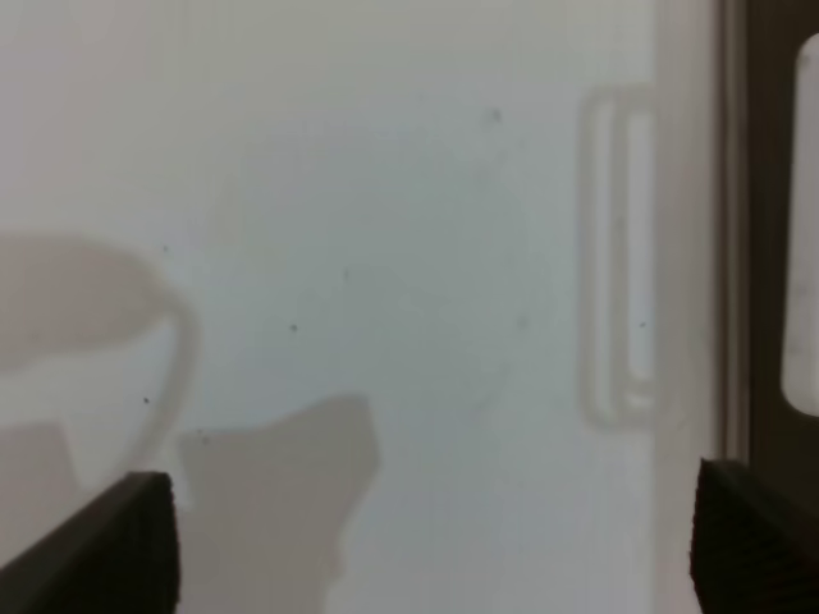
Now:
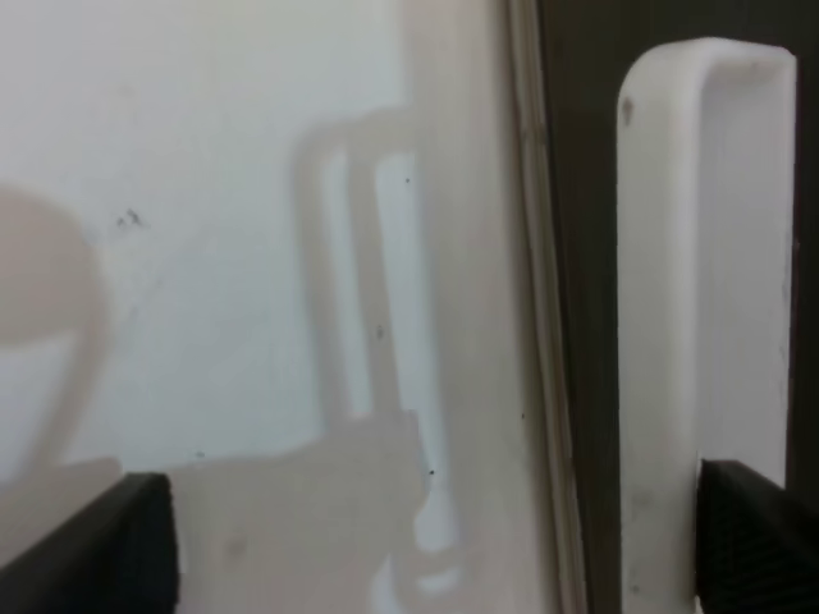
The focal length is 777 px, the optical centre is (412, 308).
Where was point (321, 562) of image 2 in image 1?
[548, 340]
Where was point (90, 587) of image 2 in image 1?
on the gripper
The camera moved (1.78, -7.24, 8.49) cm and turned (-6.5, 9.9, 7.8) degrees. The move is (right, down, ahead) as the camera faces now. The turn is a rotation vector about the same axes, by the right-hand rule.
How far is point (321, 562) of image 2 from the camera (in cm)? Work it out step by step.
Same point in image 1: (548, 340)
Lens distortion: small
Corrected for the turn = (548, 340) rotated by (6.5, -9.9, -7.8) degrees = (410, 243)
Shift in y = 243 - 562 = -319 px
Pixels from centre = 243 - 308 = -65 px
Depth = (focal length * move down - pixels from centre * move ahead) / shift = (777 * (-7.24) - (-65) * 8.49) / (-319) = (-5625.48 - (-551.85)) / (-319) = -5073.63 / (-319) = 15.9 cm
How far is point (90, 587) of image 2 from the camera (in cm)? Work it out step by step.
Same point in image 1: it moves with the camera, so can't triangulate
Estimated depth: about 9.2 cm
